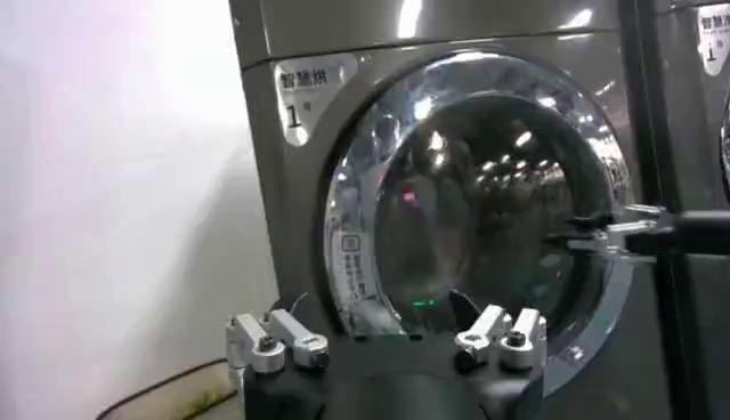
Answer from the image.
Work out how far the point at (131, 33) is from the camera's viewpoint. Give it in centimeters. 123.1 cm.
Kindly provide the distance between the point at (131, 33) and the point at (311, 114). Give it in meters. 1.072 m.
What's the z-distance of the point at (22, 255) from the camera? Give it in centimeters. 111.2 cm.
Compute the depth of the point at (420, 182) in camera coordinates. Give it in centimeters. 60.9 cm.
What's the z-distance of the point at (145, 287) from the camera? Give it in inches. 47.2 in.
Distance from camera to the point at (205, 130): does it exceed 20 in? Yes.
